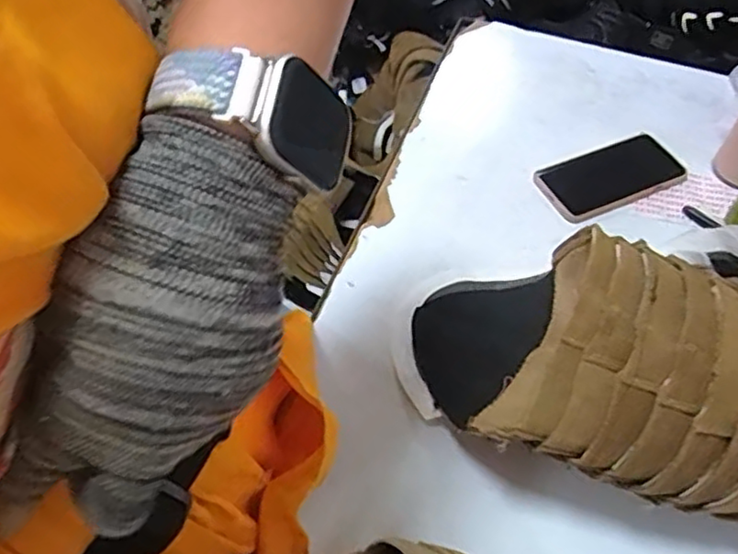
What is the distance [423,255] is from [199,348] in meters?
0.471

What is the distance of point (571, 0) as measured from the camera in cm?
161.1

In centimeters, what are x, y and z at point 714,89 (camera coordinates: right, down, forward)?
(45.1, -24.5, 85.3)

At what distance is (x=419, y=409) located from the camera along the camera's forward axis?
0.562m

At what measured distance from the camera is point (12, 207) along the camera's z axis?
0.175 meters

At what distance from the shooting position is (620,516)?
0.525 metres

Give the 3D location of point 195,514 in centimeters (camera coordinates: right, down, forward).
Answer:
(-8.0, 11.0, 30.2)

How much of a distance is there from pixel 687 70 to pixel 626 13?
73.3cm

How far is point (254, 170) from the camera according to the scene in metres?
0.221

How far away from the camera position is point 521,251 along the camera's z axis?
0.667 m

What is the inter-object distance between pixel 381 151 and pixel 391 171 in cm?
101.1

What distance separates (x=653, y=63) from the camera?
2.957 feet

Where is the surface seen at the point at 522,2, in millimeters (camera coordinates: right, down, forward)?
(390, -697, 1658)

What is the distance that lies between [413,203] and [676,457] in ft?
1.254

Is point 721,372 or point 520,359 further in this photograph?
point 520,359

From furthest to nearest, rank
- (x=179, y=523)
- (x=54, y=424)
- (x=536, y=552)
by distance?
(x=536, y=552)
(x=179, y=523)
(x=54, y=424)

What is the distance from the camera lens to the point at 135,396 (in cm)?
20.1

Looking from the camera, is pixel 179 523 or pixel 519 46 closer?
pixel 179 523

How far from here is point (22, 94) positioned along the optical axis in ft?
0.551

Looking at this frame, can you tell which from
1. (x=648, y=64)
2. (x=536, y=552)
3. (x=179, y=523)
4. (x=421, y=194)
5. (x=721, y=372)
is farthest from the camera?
(x=648, y=64)

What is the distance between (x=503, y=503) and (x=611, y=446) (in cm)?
12.3

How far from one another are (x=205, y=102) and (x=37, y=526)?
0.570 feet
